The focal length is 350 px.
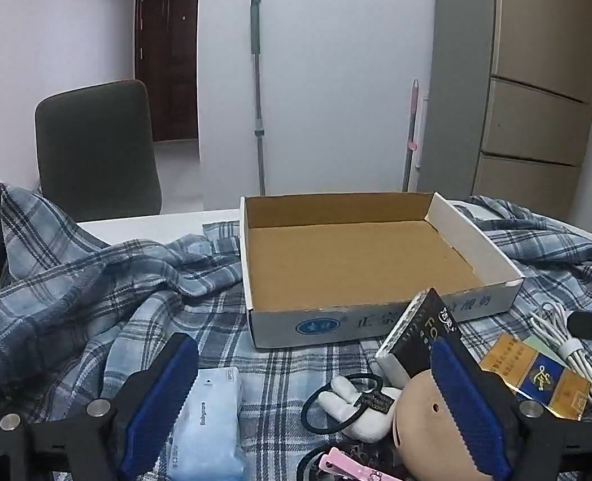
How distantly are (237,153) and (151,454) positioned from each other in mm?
1397

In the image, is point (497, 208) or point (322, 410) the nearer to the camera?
point (322, 410)

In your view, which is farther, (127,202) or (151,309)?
(127,202)

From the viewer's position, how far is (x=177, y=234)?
403 millimetres

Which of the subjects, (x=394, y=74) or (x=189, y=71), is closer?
(x=394, y=74)

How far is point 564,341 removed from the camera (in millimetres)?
219

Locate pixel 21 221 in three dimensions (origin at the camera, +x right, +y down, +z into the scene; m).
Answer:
(-0.208, -0.015, 0.201)

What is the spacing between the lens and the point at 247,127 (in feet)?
4.400

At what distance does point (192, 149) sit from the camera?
359.6 centimetres

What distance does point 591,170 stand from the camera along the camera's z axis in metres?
1.115

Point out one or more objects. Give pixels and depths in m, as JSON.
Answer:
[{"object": "fridge", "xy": [523, 47], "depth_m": 0.775}, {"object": "blue tissue pack", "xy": [205, 429], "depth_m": 0.157}, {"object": "empty cardboard box", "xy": [360, 256], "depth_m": 0.358}, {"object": "blue plaid cloth", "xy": [49, 290], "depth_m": 0.206}, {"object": "dark chair", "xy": [98, 152], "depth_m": 0.856}, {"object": "pink hair clip", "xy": [394, 480], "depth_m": 0.135}]

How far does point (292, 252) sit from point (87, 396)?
0.243 m

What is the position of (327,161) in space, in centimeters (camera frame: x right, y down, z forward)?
(13.4, -33.4, 144.3)

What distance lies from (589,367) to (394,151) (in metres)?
1.357

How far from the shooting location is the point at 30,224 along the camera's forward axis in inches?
8.27

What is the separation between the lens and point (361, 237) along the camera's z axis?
0.390 m

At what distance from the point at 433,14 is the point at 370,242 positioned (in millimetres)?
1311

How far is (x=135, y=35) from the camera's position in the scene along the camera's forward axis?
3188 mm
